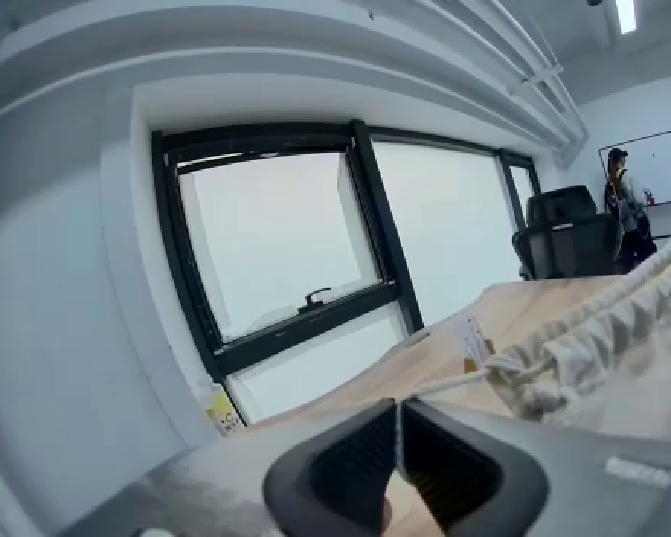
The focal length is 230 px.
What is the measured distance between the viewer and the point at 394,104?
0.98m

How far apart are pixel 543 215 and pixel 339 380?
4.041 ft

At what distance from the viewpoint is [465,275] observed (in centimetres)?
138.9

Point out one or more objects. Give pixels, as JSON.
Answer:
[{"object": "drawstring", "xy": [468, 379]}]

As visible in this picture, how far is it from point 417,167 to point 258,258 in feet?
3.56

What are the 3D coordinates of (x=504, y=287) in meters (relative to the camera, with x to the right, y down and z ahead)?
(0.851, 0.093, 0.970)

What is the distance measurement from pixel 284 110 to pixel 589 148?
12.559ft

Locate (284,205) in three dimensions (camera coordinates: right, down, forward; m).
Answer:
(-0.231, -0.280, 1.030)

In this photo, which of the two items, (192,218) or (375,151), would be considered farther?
(375,151)

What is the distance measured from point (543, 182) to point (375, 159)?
100.48 inches

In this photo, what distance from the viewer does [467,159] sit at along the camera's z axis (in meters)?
1.59

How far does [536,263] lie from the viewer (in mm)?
884

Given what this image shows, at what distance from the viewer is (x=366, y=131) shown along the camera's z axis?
110.8 centimetres

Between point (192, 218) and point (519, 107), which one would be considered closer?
point (192, 218)

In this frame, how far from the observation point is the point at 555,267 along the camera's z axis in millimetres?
812

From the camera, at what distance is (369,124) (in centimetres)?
115.8

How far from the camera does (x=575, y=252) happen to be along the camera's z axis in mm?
708

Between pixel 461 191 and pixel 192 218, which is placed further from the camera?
pixel 461 191
